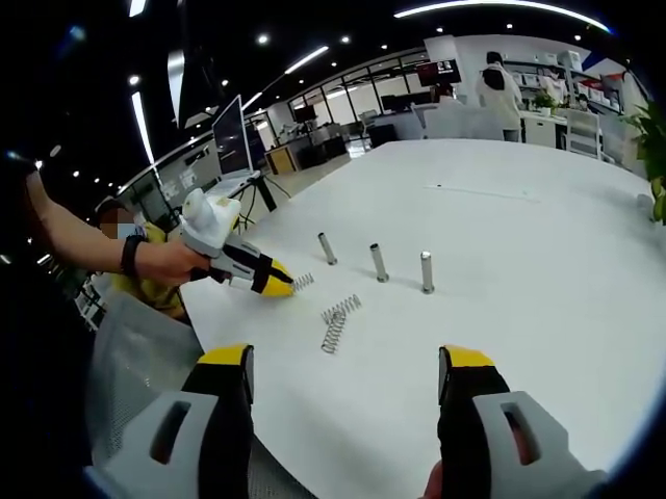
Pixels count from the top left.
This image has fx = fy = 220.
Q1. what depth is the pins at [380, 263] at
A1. About 11.3 in.

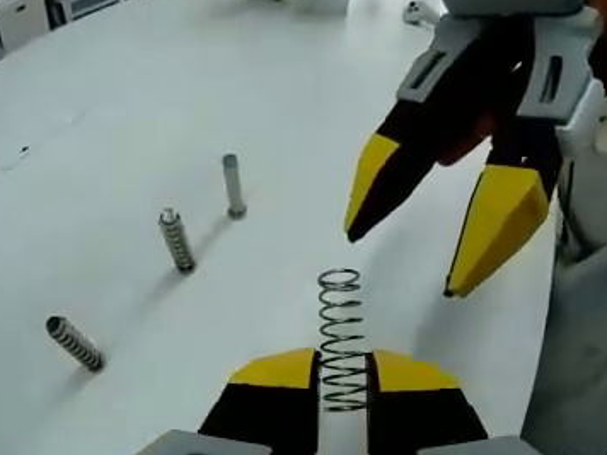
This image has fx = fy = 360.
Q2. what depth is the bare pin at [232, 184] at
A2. About 10.9 in.

